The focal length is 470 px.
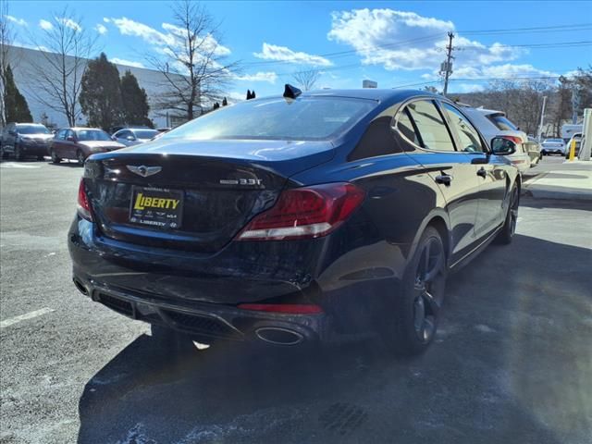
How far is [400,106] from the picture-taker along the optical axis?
309cm

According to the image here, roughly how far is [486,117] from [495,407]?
27.6 ft

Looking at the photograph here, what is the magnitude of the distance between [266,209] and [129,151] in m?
0.99

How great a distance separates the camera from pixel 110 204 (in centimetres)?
257

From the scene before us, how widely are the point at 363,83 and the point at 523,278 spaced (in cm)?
499

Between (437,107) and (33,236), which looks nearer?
(437,107)

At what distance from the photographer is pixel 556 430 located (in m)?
2.25

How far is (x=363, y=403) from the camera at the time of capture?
2.47m

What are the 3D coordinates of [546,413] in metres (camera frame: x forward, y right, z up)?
(2.39, 1.27, -0.97)

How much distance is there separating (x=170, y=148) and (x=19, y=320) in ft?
6.79

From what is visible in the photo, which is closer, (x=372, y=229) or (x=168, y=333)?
(x=372, y=229)

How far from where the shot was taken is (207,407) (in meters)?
2.46

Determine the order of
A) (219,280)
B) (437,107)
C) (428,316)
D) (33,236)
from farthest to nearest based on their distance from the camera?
(33,236) → (437,107) → (428,316) → (219,280)

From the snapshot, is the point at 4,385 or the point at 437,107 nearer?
the point at 4,385

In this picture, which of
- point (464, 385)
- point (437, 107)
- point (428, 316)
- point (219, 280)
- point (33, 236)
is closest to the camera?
point (219, 280)

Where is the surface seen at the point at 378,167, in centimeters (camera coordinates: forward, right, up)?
(250, 44, 29)

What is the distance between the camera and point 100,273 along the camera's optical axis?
2531 millimetres

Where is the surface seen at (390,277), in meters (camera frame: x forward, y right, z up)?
(2.48, 0.50, -0.29)

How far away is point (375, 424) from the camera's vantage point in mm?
2297

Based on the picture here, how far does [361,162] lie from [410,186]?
429 millimetres

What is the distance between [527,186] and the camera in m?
10.7

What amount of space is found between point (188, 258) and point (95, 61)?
39.0 meters

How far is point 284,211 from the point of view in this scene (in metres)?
2.08
